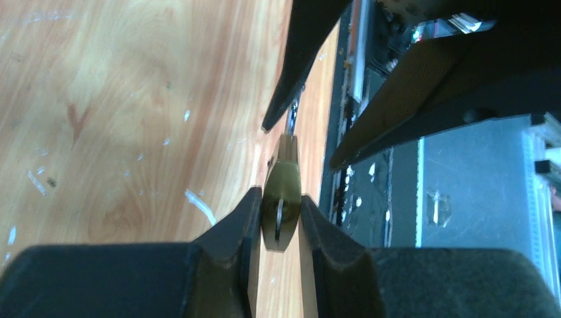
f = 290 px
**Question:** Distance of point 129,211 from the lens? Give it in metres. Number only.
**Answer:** 0.191

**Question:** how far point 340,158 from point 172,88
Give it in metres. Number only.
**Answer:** 0.146

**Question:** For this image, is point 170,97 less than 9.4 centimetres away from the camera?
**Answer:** No.

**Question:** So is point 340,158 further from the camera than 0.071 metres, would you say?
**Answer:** Yes.

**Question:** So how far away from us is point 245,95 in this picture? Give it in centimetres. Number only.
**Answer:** 25.2

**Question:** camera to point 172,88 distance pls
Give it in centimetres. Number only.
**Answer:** 21.9

